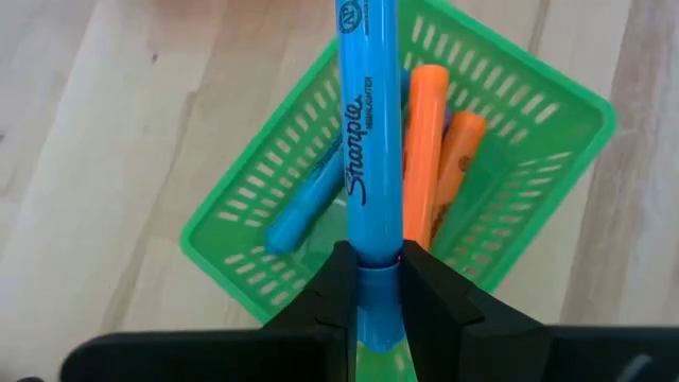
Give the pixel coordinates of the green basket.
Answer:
(519, 126)

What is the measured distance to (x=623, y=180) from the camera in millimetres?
188

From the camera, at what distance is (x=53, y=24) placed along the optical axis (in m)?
0.24

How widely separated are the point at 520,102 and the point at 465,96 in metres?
0.03

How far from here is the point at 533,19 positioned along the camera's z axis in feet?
0.67

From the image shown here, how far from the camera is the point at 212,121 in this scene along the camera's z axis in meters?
0.22

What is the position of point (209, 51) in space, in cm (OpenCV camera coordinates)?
(-8.6, -9.3, 22.2)

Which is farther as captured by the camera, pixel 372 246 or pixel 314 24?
pixel 314 24

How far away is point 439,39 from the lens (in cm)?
16.4

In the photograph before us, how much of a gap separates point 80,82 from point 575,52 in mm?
315

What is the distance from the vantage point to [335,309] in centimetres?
6.4

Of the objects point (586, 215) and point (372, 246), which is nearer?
point (372, 246)

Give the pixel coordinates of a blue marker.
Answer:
(365, 126)

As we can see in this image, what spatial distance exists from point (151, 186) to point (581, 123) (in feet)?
0.77

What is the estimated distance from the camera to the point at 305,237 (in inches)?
7.73

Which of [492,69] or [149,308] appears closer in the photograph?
[492,69]

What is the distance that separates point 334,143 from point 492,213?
94 millimetres

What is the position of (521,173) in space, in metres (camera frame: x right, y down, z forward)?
(0.094, -0.011, 0.180)

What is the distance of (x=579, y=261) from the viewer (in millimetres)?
185
